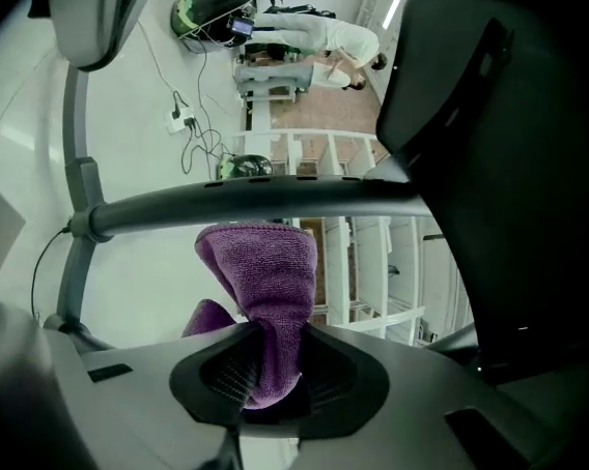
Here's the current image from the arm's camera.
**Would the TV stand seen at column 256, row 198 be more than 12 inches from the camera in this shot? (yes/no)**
No.

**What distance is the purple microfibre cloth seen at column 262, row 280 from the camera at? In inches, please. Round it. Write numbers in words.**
Four inches.

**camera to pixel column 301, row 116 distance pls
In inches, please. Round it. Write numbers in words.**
Eighty-eight inches.

